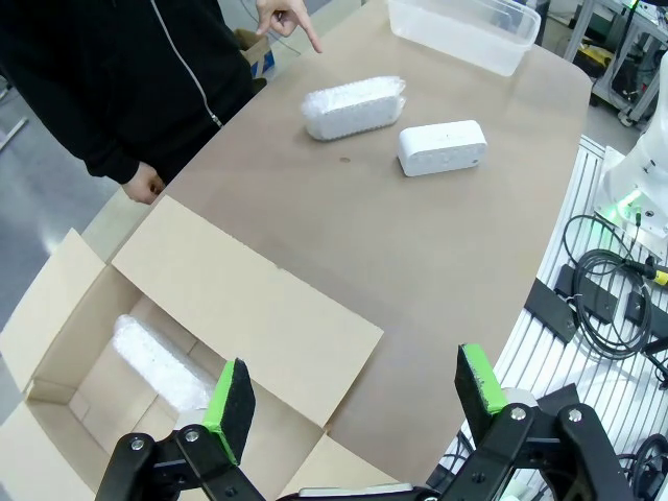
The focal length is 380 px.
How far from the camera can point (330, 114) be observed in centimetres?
57.1

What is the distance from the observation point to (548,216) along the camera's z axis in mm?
555

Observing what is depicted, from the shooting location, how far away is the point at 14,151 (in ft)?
6.631

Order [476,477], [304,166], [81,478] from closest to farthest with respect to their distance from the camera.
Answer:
[476,477]
[81,478]
[304,166]

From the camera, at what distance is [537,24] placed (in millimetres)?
613

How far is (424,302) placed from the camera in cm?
51.3

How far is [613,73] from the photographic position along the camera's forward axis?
5.134 feet

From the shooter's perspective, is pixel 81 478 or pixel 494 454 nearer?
pixel 494 454

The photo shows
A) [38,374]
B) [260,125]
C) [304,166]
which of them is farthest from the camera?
[260,125]

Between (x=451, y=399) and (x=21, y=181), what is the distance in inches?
108.41

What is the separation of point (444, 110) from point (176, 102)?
50.2 centimetres

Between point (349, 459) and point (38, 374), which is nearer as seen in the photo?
point (349, 459)

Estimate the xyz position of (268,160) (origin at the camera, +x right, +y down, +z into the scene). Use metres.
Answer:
(-0.108, -0.159, 0.623)

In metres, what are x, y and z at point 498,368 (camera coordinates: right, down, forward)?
(0.294, 0.204, 0.606)

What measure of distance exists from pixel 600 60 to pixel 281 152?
2.225m

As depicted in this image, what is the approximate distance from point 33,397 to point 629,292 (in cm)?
109.2

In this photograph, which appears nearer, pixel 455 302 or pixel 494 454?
pixel 494 454

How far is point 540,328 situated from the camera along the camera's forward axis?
0.623 m

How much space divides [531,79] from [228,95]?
65.5cm

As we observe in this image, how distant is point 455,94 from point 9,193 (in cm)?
270.2

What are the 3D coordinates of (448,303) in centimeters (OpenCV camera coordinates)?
(16.2, 6.9, 51.0)

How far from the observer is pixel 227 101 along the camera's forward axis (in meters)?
0.721

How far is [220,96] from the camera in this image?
69.3 cm
